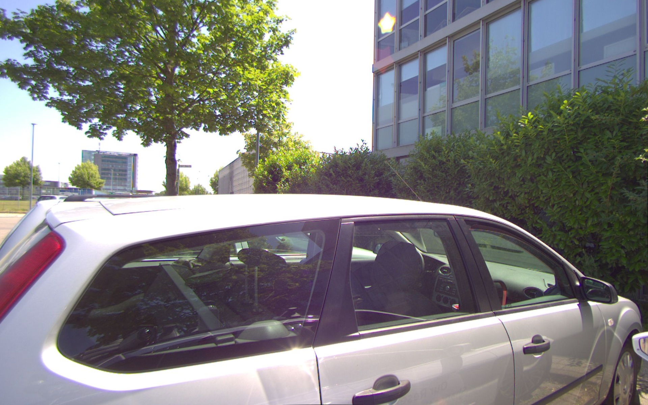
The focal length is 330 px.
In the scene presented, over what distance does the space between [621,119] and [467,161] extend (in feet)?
8.84

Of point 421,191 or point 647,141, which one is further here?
point 421,191

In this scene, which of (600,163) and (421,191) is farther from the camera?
(421,191)

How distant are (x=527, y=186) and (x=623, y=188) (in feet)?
3.56

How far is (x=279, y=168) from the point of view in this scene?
42.4 feet

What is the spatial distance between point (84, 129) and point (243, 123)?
4.60 meters

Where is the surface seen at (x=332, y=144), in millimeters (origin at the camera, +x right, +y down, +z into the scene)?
(187, -1764, 10061)

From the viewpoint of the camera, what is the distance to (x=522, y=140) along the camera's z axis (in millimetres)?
5119

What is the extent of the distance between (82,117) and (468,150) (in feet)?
34.4

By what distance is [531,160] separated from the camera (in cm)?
494

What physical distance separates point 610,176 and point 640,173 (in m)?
0.35

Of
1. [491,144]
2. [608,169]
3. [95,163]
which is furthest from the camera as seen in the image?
[95,163]

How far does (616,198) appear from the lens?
4121 millimetres

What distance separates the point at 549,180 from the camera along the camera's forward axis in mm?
4736

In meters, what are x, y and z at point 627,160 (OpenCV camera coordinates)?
(3.46, -0.50, 3.82)

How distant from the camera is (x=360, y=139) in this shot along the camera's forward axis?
1090cm

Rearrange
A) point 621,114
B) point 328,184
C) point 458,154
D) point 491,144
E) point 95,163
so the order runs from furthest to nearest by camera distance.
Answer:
1. point 95,163
2. point 328,184
3. point 458,154
4. point 491,144
5. point 621,114

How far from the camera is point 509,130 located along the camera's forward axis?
208 inches

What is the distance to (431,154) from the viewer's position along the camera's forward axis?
786cm

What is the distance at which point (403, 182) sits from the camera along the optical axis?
25.7 feet

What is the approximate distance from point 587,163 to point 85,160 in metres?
90.4

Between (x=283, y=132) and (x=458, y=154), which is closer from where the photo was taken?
(x=458, y=154)

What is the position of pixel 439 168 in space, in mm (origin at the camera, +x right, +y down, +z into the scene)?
(2434, -748, 7163)
